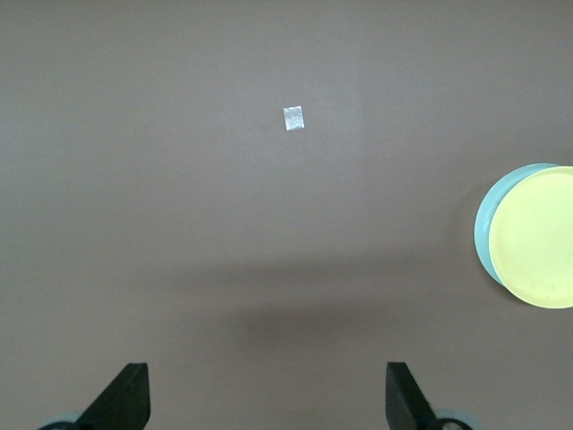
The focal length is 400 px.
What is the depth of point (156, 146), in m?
0.541
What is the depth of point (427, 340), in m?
0.561
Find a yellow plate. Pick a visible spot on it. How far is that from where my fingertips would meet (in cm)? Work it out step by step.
Where the fingertips would meet: pixel (267, 371), depth ≈ 16.4 cm
Yellow plate: pixel (555, 225), depth ≈ 51.4 cm
Ahead = object depth − fingertip depth = 51.4 − 16.4 = 35.0 cm
Right of the fingertips ≈ 34.9 cm
Down from the fingertips ≈ -5.4 cm
Total distance = √(ahead² + right² + down²) = √(35.0² + 34.9² + (-5.4)²) = 49.7 cm
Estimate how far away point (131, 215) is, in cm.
55.2
